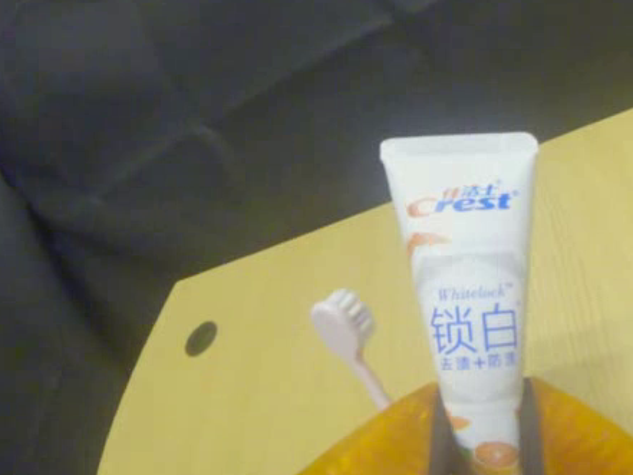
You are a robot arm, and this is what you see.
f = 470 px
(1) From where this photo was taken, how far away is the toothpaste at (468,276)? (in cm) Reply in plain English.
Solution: Somewhere near 10.2 cm.
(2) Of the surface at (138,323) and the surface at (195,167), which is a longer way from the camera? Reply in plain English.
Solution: The surface at (138,323) is further.
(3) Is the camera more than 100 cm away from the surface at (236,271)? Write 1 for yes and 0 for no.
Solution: 0
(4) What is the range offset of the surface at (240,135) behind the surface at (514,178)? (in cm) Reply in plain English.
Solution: by 48.9 cm
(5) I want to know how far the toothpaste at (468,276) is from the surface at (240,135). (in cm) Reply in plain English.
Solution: Around 51.8 cm, point to point.
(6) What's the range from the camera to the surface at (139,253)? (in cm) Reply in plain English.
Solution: The depth is 81.4 cm.
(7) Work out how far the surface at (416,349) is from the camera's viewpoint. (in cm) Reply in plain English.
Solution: 31.1 cm, roughly.
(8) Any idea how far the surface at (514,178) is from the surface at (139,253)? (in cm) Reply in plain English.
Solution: Straight line: 81.1 cm.
